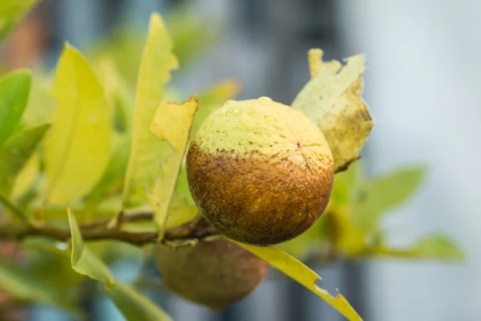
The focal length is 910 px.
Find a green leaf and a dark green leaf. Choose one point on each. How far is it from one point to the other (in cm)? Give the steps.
Green leaf: at (147, 111), depth ≈ 34.2 cm
Dark green leaf: at (385, 196), depth ≈ 48.2 cm
Offset across the image ≈ 11.8 cm
Depth offset = 48.2 - 34.2 = 14.0 cm
Total distance = √(offset across the image² + depth offset²) = √(11.8² + 14.0²) = 18.3 cm
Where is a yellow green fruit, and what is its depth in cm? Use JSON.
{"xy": [260, 171], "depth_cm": 28.5}
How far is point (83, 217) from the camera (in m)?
0.384
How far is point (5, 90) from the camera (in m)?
0.333
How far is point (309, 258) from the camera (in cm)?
49.4
